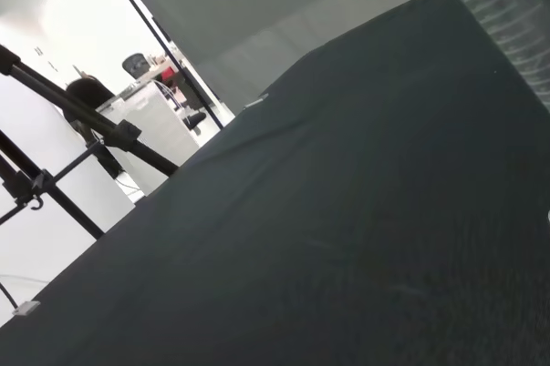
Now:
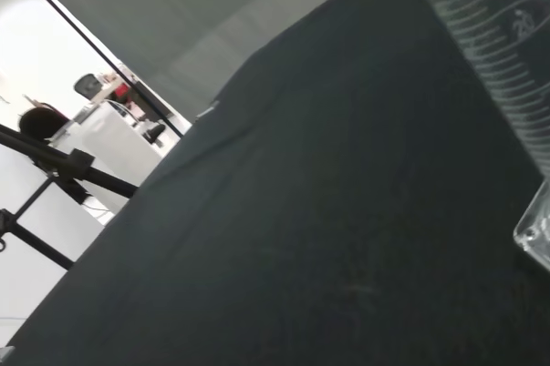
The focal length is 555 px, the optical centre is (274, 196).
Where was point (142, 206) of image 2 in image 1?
[183, 184]
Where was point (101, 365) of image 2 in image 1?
[128, 331]
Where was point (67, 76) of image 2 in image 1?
[118, 53]
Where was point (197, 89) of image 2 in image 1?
[244, 82]
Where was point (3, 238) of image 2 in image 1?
[41, 196]
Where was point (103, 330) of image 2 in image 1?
[133, 297]
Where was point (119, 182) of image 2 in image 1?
[162, 159]
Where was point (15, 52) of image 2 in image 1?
[72, 23]
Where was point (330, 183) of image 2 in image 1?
[386, 183]
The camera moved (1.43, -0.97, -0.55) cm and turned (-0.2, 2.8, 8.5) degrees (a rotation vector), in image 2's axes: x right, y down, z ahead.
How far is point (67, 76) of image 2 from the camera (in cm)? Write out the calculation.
Same point in image 1: (118, 53)
Lens distortion: small
Without the rotation = (118, 53) rotated by (0.2, -2.8, -8.5) degrees = (68, 76)
Shift in x = 68 - 67 = 1 px, too small to triangulate
Depth ~ 777.7 cm
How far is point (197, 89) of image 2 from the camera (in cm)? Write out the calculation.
Same point in image 1: (244, 82)
Lens distortion: small
Without the rotation = (244, 82) rotated by (0.2, -2.8, -8.5) degrees = (200, 87)
Shift in x = 200 - 197 = 3 px, too small to triangulate
Depth ~ 239.4 cm
